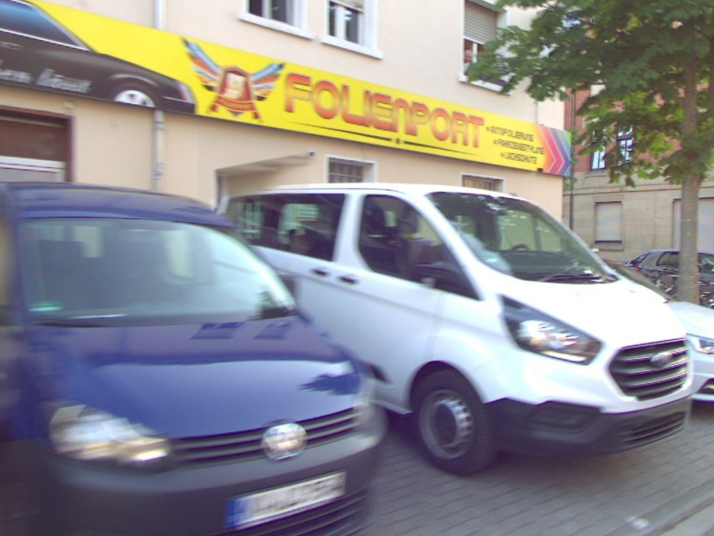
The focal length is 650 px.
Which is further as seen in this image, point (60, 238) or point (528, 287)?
point (60, 238)

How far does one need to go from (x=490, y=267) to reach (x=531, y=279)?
27 centimetres

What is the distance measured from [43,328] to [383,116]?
906 cm

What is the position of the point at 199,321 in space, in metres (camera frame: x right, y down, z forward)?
(-0.79, 0.26, 3.28)

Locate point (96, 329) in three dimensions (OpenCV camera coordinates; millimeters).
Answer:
(-1186, 267, 2989)

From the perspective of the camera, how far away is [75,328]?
9.58 feet

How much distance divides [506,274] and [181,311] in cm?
210

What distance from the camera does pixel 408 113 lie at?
11.7 metres

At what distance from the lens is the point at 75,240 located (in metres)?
5.12

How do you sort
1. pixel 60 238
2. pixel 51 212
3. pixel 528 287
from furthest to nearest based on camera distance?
pixel 60 238 > pixel 528 287 > pixel 51 212

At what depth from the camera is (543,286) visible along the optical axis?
13.8ft

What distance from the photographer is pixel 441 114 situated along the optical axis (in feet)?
40.2

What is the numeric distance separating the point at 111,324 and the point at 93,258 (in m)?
2.37

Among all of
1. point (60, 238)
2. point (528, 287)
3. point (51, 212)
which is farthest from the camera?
point (60, 238)

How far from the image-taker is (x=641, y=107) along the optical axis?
10260 mm

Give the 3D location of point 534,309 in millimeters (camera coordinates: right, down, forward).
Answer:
(1099, 248, 4040)

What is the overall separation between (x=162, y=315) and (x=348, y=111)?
26.2ft

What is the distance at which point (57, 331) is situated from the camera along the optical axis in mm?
2869

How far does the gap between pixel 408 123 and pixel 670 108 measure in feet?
13.9

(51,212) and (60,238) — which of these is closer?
(51,212)

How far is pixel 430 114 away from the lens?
1207cm

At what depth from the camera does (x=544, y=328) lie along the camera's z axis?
165 inches
